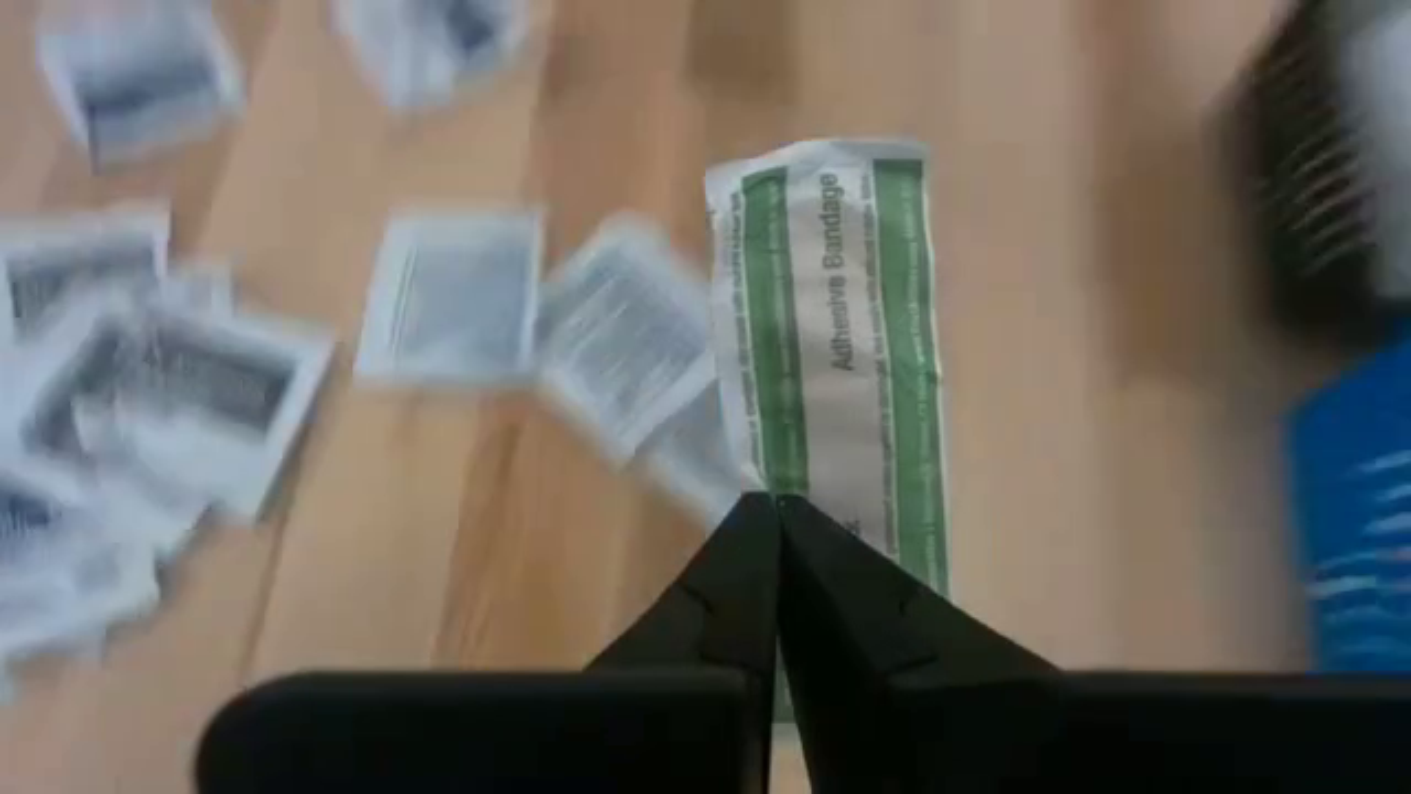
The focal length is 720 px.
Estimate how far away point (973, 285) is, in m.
0.218
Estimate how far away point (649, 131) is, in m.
0.226
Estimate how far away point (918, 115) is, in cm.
23.4
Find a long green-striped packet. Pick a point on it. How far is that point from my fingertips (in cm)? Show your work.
Where the fingertips would meet: at (776, 522), depth: about 10.9 cm
Long green-striped packet: at (825, 276), depth: about 11.7 cm
Ahead = object depth - fingertip depth = 11.7 - 10.9 = 0.8 cm
Right of the fingertips: about 0.9 cm
Down from the fingertips: about -3.8 cm
Straight-line distance = sqrt(ahead^2 + right^2 + down^2) = sqrt(0.8^2 + 0.9^2 + (-3.8)^2) = 4.0 cm
